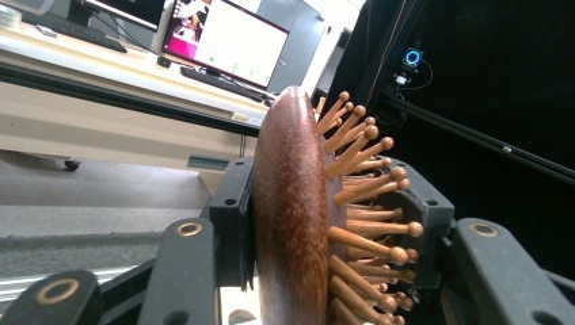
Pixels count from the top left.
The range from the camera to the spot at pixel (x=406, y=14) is 47.4 in.
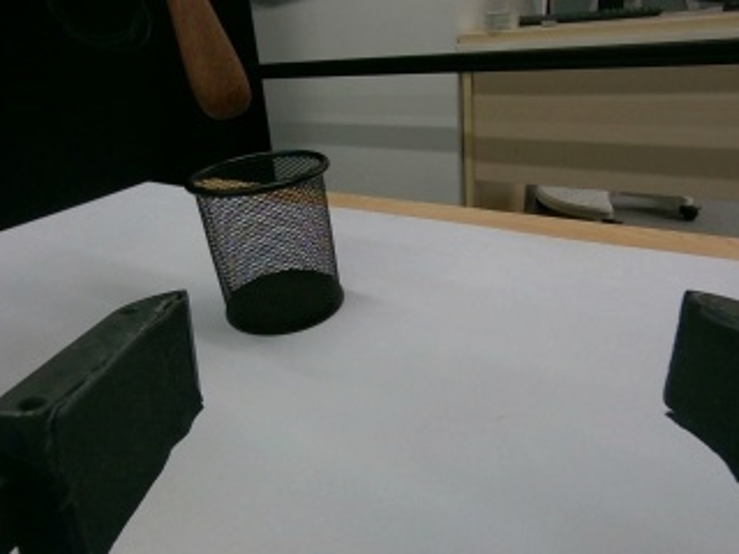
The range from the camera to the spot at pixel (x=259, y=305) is 12.7 in.
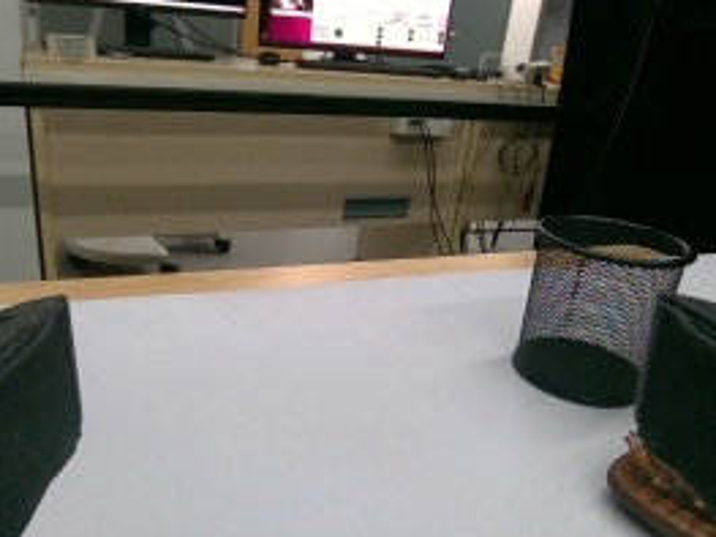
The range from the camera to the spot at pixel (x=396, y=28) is 73.8 in.
